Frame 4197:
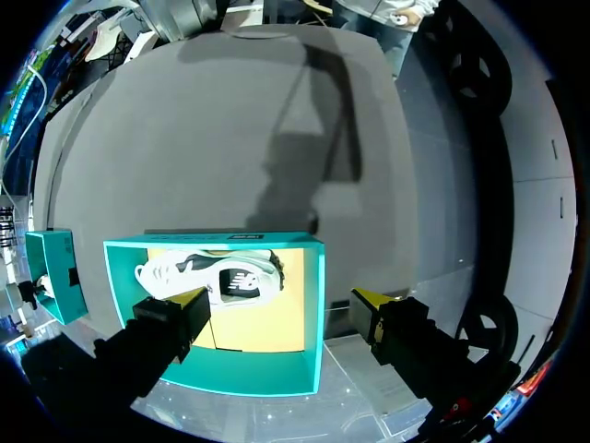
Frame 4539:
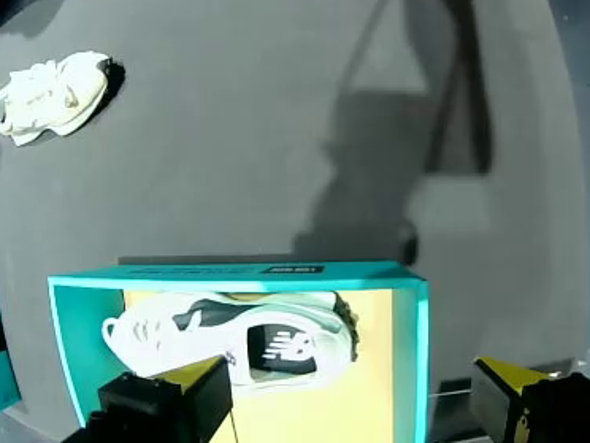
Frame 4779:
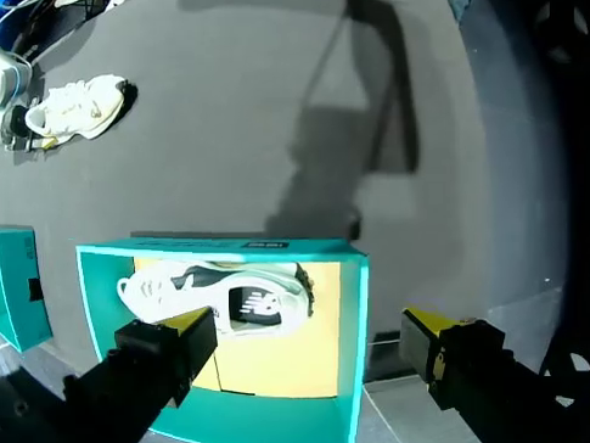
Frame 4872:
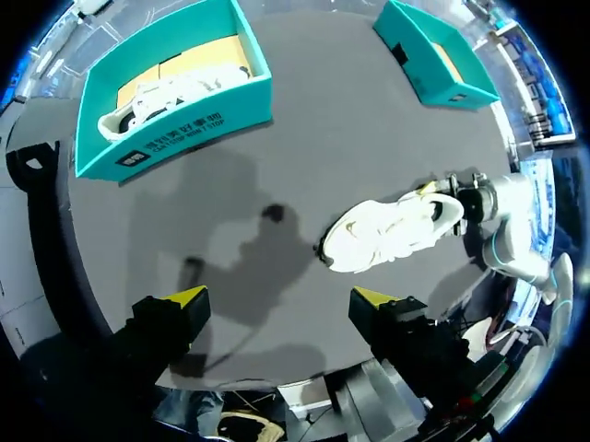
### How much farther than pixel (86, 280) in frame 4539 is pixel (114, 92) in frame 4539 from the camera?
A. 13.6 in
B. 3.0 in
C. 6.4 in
C

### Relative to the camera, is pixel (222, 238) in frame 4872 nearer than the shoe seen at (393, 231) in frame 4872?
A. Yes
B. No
B

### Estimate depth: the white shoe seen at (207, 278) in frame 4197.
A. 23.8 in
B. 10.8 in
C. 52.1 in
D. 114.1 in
B

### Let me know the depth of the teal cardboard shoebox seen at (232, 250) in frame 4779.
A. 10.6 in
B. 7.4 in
A

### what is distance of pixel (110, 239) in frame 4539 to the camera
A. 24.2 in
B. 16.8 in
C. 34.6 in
B

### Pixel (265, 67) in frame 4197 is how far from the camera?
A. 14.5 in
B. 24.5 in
A

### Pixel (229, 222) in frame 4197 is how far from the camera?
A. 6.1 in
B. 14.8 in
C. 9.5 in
B

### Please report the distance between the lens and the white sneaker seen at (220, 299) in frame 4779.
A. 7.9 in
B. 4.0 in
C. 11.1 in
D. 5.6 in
C

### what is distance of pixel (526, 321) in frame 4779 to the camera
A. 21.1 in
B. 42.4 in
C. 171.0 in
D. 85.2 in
B

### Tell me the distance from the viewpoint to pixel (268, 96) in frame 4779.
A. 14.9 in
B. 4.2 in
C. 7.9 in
A

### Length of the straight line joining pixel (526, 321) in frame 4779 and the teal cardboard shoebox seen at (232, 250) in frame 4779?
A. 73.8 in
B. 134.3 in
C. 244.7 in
A

